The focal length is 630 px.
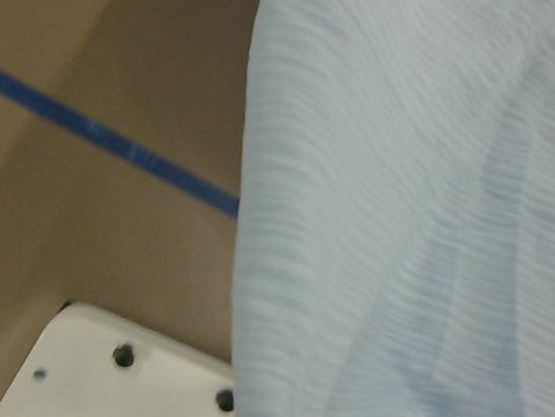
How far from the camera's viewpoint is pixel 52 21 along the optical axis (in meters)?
0.284

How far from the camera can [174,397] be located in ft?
1.065

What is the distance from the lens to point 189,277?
0.338 meters

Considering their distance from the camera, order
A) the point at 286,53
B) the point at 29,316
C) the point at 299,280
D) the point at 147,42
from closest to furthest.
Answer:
the point at 299,280 → the point at 286,53 → the point at 147,42 → the point at 29,316

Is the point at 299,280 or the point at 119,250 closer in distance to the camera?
the point at 299,280

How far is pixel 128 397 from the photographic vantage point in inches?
12.56

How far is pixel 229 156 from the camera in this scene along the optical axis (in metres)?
0.324

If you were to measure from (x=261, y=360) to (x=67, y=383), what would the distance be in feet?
0.606

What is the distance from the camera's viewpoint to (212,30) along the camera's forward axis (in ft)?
0.979

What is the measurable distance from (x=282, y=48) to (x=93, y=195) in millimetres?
160

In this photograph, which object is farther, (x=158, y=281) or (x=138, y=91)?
(x=158, y=281)

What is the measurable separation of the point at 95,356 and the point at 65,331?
1.9 cm

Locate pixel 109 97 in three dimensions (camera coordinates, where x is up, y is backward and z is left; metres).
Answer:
(0.054, -0.302, 0.082)

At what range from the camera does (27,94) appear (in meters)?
0.293

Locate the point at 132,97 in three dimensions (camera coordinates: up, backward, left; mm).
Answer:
(54, -304, 71)

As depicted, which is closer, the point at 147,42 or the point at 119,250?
the point at 147,42

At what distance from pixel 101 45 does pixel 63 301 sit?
0.438 feet

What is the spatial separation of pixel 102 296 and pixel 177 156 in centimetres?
8.4

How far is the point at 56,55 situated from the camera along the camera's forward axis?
0.290 meters

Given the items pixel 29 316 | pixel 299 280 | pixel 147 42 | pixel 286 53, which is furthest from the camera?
pixel 29 316

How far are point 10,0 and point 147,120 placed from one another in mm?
84

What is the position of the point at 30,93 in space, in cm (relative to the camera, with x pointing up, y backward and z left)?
(5.5, -29.3, 11.8)

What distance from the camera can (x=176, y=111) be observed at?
31.0 cm
